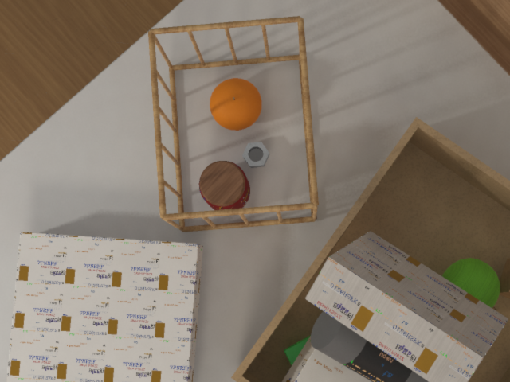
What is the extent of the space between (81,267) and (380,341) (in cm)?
42.1

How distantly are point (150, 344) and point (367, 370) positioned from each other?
292 mm

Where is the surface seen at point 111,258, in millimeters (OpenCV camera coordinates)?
(-188, 88, 1385)

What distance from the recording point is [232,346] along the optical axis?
1.429 metres

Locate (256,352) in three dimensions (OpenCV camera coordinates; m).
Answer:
(0.001, 0.201, 1.308)

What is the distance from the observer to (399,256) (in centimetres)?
131.5

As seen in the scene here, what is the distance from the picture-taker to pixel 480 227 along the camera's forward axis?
4.685 feet

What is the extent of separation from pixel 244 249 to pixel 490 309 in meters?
0.343

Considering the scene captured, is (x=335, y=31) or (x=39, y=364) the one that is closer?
(x=39, y=364)

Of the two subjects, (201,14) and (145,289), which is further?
(201,14)

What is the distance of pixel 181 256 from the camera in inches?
54.35

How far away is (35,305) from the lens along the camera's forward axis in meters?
1.383

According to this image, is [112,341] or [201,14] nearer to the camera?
[112,341]

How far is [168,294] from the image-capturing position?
4.514ft

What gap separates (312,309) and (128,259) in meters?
0.257

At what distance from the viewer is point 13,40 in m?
2.210

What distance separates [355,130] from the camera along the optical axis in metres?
1.453
